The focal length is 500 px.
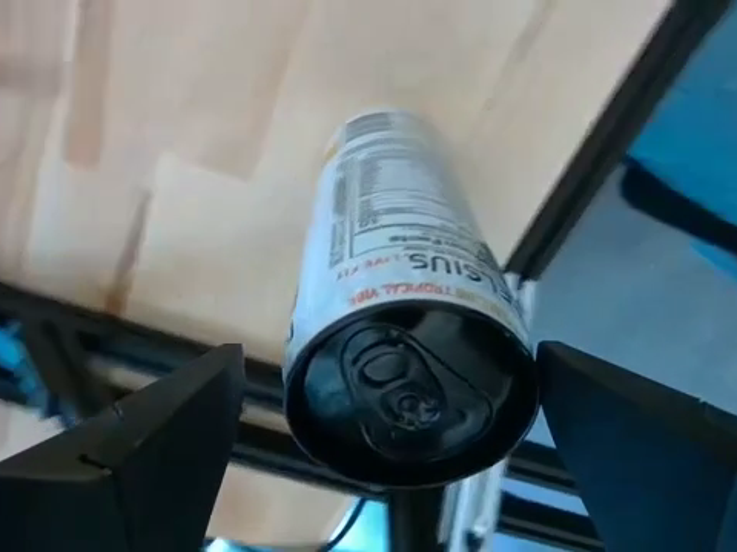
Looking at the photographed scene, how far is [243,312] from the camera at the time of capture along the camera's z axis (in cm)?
27.9

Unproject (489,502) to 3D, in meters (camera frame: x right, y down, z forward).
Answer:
(0.058, 0.110, 0.243)

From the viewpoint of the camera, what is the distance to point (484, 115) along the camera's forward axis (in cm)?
23.3

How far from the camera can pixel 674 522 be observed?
2.74 inches

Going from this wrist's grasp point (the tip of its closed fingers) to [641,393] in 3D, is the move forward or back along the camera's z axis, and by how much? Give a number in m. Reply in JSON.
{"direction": "back", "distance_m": 0.030}

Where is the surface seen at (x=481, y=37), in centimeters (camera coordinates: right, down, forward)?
(4.8, -10.3, 21.7)

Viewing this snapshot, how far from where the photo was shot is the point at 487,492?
0.243 meters

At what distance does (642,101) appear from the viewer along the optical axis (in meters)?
0.232

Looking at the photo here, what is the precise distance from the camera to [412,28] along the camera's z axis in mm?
213

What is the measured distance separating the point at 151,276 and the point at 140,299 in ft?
0.057

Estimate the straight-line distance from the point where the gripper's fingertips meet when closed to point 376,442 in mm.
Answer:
18

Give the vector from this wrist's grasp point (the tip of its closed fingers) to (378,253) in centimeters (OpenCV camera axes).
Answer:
(-0.4, -2.5, 0.0)

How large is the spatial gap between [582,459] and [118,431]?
78 millimetres

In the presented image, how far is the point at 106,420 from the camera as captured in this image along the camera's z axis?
6.8 centimetres

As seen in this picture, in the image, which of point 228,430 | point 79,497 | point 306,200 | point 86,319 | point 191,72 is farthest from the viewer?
point 86,319

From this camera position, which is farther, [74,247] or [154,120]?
[74,247]

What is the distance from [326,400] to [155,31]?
0.186 meters

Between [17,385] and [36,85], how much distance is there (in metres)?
0.167

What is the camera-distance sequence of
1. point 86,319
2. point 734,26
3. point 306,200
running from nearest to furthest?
point 306,200
point 86,319
point 734,26

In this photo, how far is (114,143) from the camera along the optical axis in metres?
0.231

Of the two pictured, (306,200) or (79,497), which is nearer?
(79,497)

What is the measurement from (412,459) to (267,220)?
0.169m

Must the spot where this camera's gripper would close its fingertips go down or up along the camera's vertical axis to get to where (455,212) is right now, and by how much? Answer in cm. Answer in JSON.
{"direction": "up", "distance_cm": 3.7}

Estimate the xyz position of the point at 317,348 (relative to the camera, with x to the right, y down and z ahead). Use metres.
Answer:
(-0.011, 0.015, 0.101)

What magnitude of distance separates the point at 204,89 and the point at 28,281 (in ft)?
0.490

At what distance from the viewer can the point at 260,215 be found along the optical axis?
0.252 m
